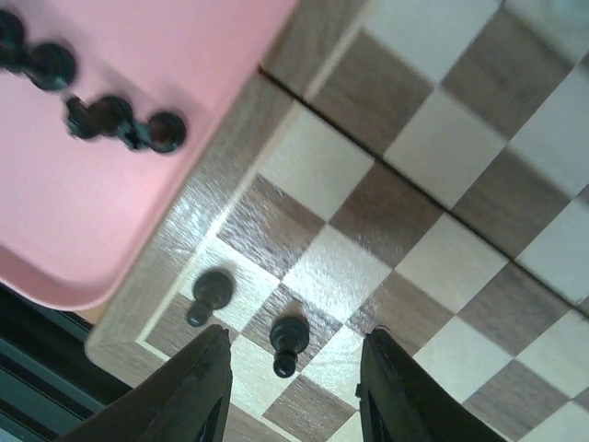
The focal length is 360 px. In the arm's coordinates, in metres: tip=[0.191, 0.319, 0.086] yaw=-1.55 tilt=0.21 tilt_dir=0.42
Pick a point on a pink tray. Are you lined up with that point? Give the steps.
Pink tray: pixel (83, 204)
Where the gripper would land: (309, 279)
Error right in the image ≈ -0.105 m
Error up in the image ≈ 0.023 m
Image right, in the arm's axes = (cos(yaw), sin(yaw)) = (cos(-1.55), sin(-1.55)) = (0.021, -1.000)
Image up, in the arm's axes = (-sin(yaw), cos(yaw)) = (1.000, 0.021)
Move = error right × image right + error up × image up = -0.105 × (0.021, -1.000) + 0.023 × (1.000, 0.021) = (0.021, 0.105) m
Goal = tip + move = (0.191, 0.319) + (0.021, 0.105) = (0.212, 0.424) m
Length of the move = √(0.021² + 0.105²) = 0.107 m
Lined up (within 0.02 m)? 0.107 ≥ 0.02, so no
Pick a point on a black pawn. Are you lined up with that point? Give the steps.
Black pawn: pixel (289, 333)
Where the gripper would land: (309, 279)
Error right in the image ≈ -0.007 m
Error up in the image ≈ -0.021 m
Image right, in the arm's axes = (cos(yaw), sin(yaw)) = (cos(-1.55), sin(-1.55)) = (0.021, -1.000)
Image up, in the arm's axes = (-sin(yaw), cos(yaw)) = (1.000, 0.021)
Move = error right × image right + error up × image up = -0.007 × (0.021, -1.000) + (-0.021) × (1.000, 0.021) = (-0.021, 0.007) m
Goal = tip + move = (0.191, 0.319) + (-0.021, 0.007) = (0.170, 0.326) m
Length of the move = √((-0.021)² + 0.007²) = 0.022 m
Lined up (within 0.02 m)? 0.022 ≥ 0.02, so no
